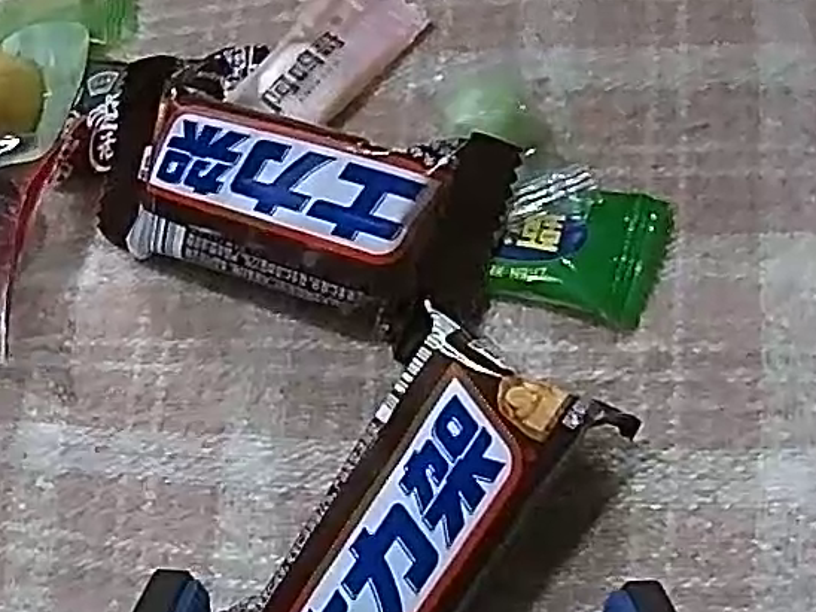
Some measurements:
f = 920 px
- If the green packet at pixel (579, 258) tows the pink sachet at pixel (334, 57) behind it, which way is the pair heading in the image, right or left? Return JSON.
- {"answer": "right"}
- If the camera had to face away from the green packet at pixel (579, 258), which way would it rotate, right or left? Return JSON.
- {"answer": "left"}
